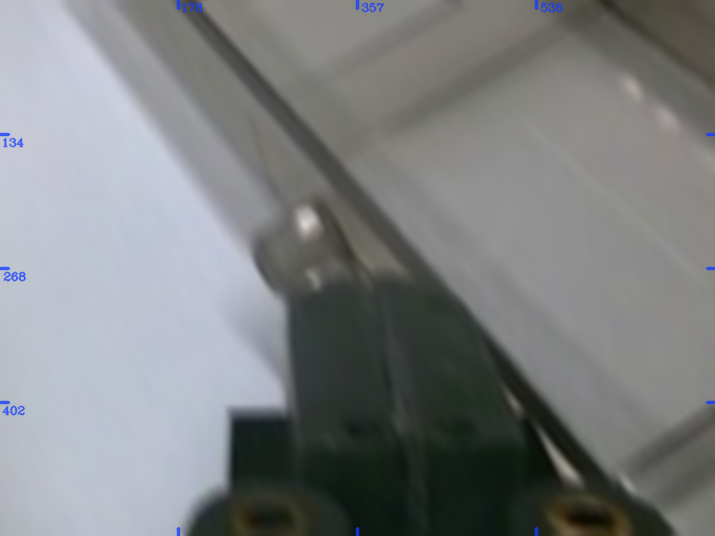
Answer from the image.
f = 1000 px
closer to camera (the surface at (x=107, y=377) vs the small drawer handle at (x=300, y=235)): the small drawer handle at (x=300, y=235)
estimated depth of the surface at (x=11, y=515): 13 cm
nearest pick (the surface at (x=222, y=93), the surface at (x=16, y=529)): the surface at (x=16, y=529)
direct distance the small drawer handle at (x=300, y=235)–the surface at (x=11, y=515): 6 cm
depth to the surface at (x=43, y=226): 16 cm
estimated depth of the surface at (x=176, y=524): 13 cm
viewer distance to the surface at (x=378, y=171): 16 cm
